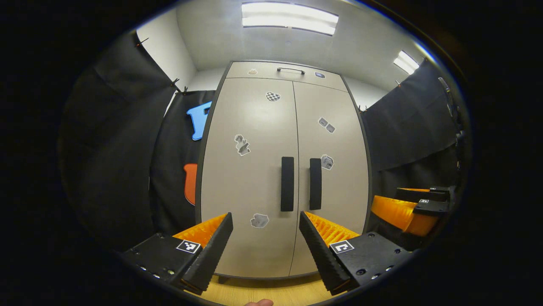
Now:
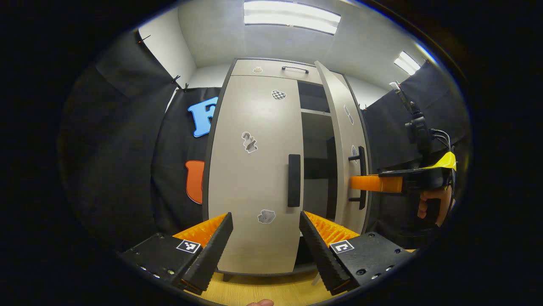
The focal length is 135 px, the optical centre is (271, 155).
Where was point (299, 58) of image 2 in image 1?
[297, 59]
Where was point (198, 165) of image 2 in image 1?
[194, 168]
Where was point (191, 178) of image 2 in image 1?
[189, 181]
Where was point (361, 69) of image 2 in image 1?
[361, 71]
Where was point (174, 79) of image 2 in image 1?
[174, 82]
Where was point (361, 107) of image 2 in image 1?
[361, 108]
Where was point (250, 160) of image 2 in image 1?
[243, 162]
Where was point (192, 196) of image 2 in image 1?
[190, 198]
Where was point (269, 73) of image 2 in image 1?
[264, 75]
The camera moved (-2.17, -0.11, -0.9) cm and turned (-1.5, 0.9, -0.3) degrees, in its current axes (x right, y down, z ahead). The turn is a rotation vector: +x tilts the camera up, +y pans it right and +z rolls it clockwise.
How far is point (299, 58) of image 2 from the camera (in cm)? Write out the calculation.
Same point in image 1: (297, 59)
Lens distortion: too large to triangulate
Depth by eye ≈ 132.1 cm
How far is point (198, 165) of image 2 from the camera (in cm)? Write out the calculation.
Same point in image 1: (194, 168)
Lens distortion: too large to triangulate
Depth by eye ≈ 68.4 cm
